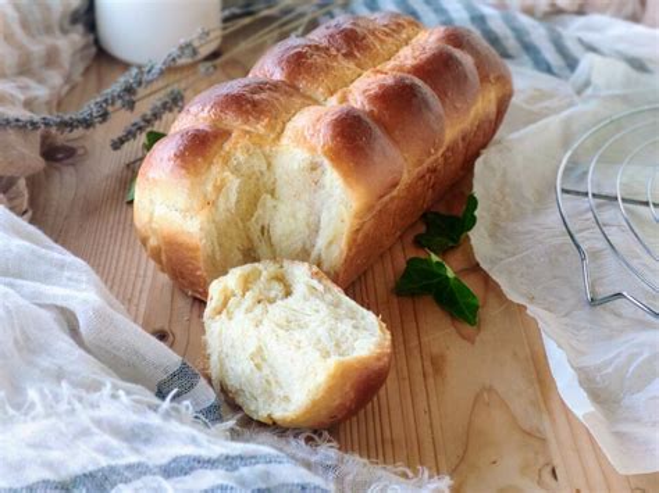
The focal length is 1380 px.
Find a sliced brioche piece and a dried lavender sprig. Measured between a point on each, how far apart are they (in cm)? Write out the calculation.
Sliced brioche piece: pixel (292, 345), depth: about 61.4 cm
Dried lavender sprig: pixel (150, 117), depth: about 79.8 cm
Offset across the image: about 14.7 cm
Depth offset = 79.8 - 61.4 = 18.4 cm
Total distance = sqrt(offset across the image^2 + depth offset^2) = sqrt(14.7^2 + 18.4^2) = 23.6 cm
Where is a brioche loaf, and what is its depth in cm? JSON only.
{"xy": [319, 149], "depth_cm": 67.1}
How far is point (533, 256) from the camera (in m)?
0.733
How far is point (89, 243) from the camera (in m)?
0.744
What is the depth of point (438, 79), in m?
0.737
